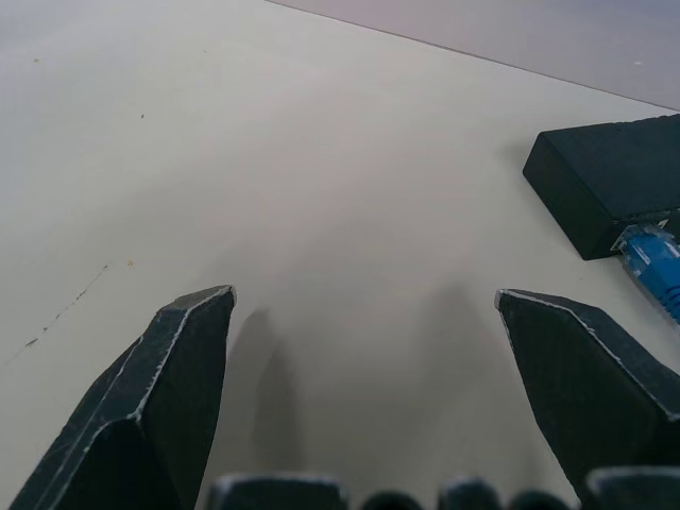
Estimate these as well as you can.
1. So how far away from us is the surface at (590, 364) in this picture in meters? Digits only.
0.067
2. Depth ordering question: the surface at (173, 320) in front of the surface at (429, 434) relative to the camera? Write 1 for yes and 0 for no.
1
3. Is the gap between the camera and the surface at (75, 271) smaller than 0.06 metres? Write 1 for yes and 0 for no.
0
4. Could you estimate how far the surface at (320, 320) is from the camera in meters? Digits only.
0.114
